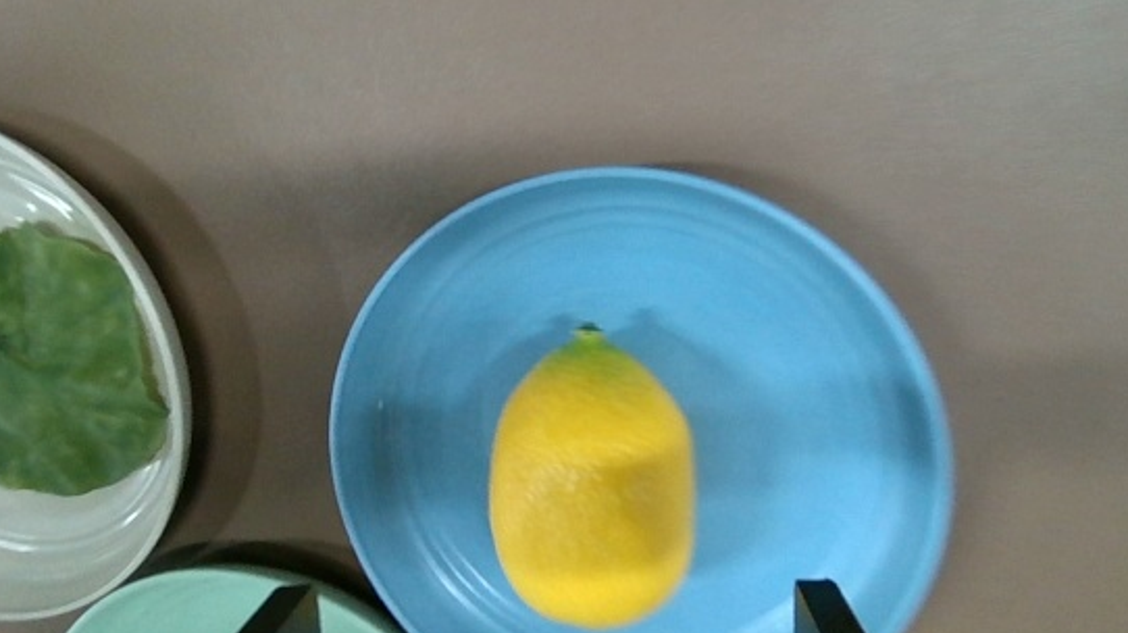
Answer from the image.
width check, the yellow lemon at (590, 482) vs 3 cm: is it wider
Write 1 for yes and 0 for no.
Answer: 1
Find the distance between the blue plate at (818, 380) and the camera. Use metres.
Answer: 0.259 m
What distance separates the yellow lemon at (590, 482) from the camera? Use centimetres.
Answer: 22.3 cm
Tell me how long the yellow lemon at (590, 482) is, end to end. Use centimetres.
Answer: 9.2 cm
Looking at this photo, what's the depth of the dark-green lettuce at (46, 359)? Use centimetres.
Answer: 30.7 cm
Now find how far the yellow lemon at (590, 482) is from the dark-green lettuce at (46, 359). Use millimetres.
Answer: 230 mm
